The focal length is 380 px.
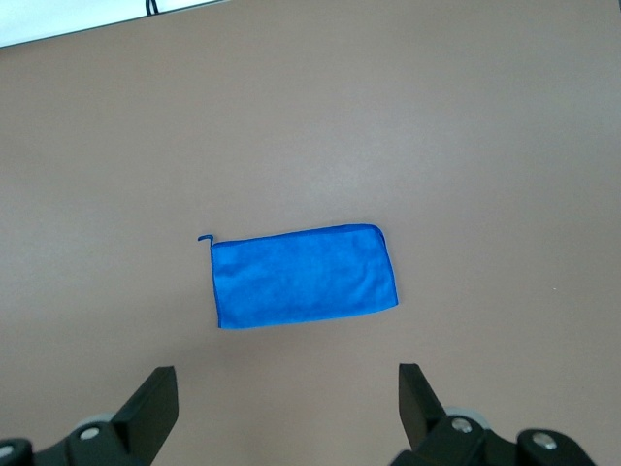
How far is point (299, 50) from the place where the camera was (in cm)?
60.8

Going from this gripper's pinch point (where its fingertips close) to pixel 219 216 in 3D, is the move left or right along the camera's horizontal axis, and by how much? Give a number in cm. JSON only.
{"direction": "left", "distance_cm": 14.2}

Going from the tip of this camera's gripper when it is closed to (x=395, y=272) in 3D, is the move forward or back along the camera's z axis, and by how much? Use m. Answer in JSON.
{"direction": "forward", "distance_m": 0.460}

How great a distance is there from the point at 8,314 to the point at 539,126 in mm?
937

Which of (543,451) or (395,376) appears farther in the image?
(395,376)

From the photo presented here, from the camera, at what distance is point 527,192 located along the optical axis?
2.035 ft

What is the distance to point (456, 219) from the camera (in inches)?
24.46

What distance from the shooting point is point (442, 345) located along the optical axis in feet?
2.060

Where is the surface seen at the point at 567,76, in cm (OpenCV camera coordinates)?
(41.9, -26.1, 61.3)

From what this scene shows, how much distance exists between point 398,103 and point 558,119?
268 mm

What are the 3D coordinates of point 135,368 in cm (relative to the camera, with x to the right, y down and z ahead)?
(-29.8, 22.5, 62.7)

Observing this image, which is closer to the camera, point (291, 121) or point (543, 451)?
point (543, 451)

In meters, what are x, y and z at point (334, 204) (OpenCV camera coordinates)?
(0.035, -0.050, 0.620)

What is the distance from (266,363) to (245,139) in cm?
37.3

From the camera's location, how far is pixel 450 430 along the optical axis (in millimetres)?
102

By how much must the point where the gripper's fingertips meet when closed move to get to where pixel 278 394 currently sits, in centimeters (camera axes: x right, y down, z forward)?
(-4.6, 20.9, 46.5)

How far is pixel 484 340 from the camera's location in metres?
0.628

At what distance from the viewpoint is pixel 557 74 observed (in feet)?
2.009

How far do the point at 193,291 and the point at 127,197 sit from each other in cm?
19.0

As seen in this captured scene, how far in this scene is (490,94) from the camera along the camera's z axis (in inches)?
24.14

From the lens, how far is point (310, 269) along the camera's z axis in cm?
62.1

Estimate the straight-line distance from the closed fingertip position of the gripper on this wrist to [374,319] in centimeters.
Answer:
48.3

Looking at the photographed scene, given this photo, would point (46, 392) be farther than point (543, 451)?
Yes

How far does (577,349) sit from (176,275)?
0.688m

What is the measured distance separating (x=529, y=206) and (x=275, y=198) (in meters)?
0.423
